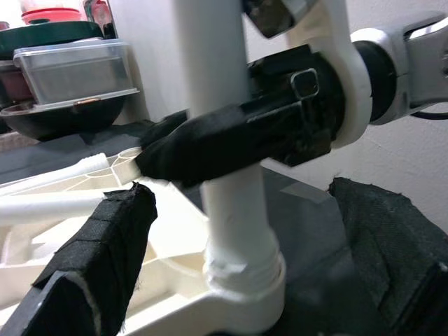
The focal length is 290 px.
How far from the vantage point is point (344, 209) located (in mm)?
93

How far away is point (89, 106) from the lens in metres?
0.78

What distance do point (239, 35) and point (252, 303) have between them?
16.4cm

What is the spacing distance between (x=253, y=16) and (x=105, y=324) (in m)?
0.14

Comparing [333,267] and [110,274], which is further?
[333,267]

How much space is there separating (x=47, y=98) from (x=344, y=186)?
86.5 centimetres

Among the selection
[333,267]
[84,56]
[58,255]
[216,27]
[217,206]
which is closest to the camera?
[58,255]

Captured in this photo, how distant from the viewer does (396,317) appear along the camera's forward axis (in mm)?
66

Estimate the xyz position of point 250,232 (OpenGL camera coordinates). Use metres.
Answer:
(0.016, -0.039, -0.181)

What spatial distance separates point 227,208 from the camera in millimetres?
174

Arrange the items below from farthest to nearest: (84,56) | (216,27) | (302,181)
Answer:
(84,56) → (302,181) → (216,27)

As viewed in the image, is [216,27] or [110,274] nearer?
[110,274]

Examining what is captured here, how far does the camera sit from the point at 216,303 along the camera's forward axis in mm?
196

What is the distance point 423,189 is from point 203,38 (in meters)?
0.28

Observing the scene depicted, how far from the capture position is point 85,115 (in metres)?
0.80

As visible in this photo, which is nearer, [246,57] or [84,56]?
[246,57]

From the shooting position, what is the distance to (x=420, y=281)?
60 millimetres

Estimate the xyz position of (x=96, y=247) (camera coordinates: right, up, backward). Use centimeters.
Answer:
(-3.0, -1.8, -6.5)

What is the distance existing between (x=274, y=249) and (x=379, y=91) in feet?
0.39

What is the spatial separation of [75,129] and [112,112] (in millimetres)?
113

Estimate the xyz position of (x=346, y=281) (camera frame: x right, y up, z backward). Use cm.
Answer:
(10.3, -9.4, -23.9)

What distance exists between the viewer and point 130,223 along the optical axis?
81 millimetres

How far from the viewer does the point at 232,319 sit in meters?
0.20
